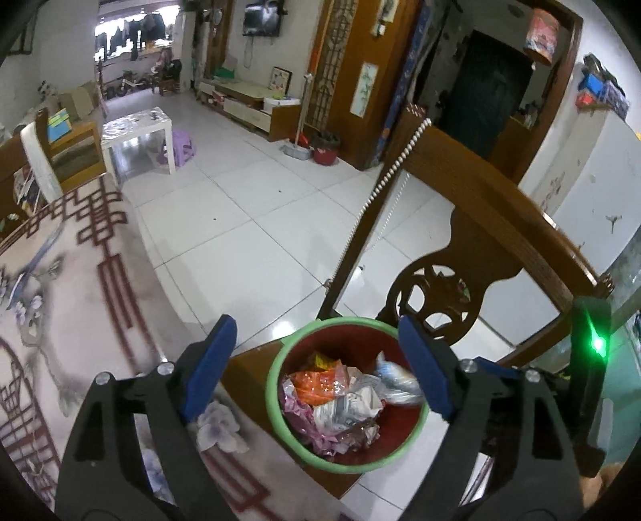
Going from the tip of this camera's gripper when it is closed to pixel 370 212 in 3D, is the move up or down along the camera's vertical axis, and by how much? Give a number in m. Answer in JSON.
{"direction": "up", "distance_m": 0.100}

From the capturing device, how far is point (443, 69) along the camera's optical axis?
6.825 feet

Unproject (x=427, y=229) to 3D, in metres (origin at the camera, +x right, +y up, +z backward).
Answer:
(0.839, 0.166, -1.767)

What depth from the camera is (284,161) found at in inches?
78.48

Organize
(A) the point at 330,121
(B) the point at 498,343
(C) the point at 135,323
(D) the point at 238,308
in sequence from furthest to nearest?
1. (A) the point at 330,121
2. (B) the point at 498,343
3. (D) the point at 238,308
4. (C) the point at 135,323

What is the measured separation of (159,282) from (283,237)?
1.115 m

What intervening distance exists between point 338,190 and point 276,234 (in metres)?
0.700

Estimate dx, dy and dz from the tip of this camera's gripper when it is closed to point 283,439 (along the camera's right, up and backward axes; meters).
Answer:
(-0.041, -0.188, -0.098)

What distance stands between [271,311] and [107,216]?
2.783 feet

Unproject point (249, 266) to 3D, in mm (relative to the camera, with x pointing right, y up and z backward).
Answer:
(-348, -75, -1214)

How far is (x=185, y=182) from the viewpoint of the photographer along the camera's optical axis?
155.9 centimetres

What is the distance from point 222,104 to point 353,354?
3141mm

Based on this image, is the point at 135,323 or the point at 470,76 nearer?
the point at 135,323

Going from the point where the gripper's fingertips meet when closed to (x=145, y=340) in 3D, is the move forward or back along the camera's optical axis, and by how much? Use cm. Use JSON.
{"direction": "forward", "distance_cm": 8.1}

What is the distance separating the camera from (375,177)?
84.00 inches

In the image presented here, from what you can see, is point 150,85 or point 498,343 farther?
point 150,85

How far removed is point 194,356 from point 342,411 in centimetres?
27.4

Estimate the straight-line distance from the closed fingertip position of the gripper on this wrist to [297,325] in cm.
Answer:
97.6

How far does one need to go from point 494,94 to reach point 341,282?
364.3 centimetres

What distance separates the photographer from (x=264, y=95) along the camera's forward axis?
84.66 inches

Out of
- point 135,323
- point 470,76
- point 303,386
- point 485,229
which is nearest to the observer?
point 135,323

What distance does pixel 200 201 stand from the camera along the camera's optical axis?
1.462 metres

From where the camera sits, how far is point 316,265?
131.0 centimetres

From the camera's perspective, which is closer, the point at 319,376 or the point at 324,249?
the point at 319,376

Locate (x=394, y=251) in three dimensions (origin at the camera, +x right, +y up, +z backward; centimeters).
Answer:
(48.6, 0.0, -151.7)

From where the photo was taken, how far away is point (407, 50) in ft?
4.547

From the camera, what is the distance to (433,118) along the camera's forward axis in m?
2.743
